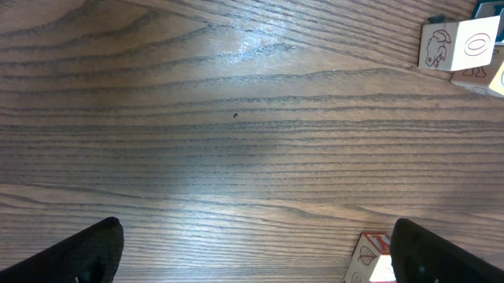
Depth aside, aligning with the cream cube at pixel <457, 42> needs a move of thirteen centimetres to the right and six centimetres up.
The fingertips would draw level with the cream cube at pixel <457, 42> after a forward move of ten centimetres.
